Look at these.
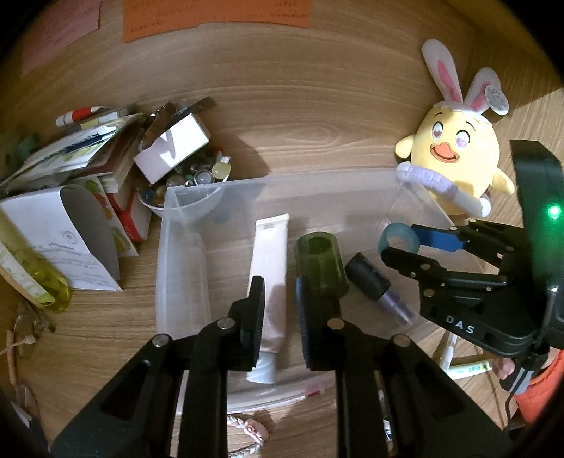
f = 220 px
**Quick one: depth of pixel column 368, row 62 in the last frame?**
approximately 210 mm

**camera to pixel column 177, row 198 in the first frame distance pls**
approximately 169 mm

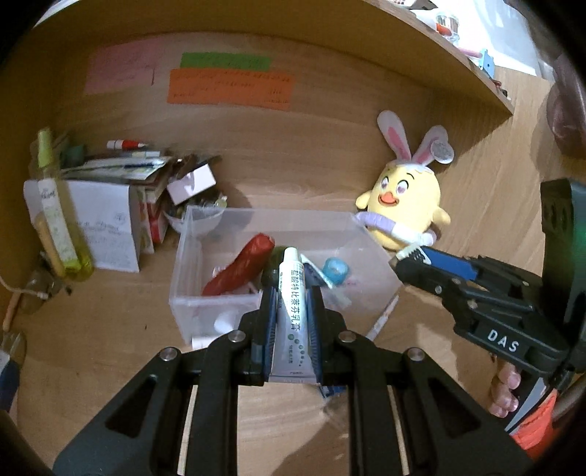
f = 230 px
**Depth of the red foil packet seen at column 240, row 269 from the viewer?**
approximately 260 mm

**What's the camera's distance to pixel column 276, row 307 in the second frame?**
approximately 108 mm

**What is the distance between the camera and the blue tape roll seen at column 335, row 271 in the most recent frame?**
approximately 323 mm

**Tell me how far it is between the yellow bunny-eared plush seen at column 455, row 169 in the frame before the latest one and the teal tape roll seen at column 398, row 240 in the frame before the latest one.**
approximately 160 mm

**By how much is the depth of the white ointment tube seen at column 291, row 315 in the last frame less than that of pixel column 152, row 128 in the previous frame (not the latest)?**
43 mm

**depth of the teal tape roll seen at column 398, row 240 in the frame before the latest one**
approximately 182 mm

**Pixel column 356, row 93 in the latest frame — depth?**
approximately 352 mm

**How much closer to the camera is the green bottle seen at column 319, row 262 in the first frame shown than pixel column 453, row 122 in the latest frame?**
162 mm

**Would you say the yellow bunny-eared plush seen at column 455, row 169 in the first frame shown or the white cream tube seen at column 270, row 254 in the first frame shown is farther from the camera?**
the yellow bunny-eared plush

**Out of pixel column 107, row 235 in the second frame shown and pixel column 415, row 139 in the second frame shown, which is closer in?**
pixel column 107, row 235 in the second frame shown

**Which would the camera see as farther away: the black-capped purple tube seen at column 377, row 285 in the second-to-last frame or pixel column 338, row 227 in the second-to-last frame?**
pixel column 338, row 227 in the second-to-last frame

